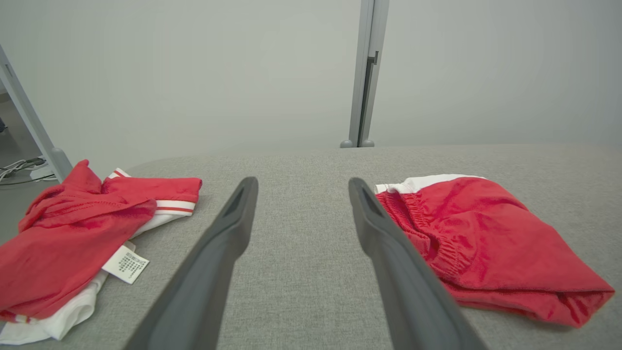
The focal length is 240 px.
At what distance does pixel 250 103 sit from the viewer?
2.249 feet

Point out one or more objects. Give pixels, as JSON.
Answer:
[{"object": "slanted grey leg", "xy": [29, 121]}]

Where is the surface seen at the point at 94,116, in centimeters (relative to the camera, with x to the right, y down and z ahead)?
(-64.4, -15.5, 68.2)

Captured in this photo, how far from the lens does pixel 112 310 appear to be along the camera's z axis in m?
0.20

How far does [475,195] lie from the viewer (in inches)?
10.07

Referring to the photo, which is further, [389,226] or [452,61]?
[452,61]

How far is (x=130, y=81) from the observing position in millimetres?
638

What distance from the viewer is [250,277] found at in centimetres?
22.1

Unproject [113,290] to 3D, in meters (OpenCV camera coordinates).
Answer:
(-0.183, 0.114, 0.212)

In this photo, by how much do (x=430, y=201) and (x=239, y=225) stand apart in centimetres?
22.7

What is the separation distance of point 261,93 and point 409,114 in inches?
17.59

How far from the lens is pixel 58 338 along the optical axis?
0.17m

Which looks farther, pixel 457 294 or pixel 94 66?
pixel 94 66

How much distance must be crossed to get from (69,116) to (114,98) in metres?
0.17

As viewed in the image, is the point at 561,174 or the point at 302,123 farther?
the point at 302,123

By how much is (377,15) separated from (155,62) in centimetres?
58.7

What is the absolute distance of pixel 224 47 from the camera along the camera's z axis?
1.985 ft

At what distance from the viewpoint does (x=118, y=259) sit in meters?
0.22
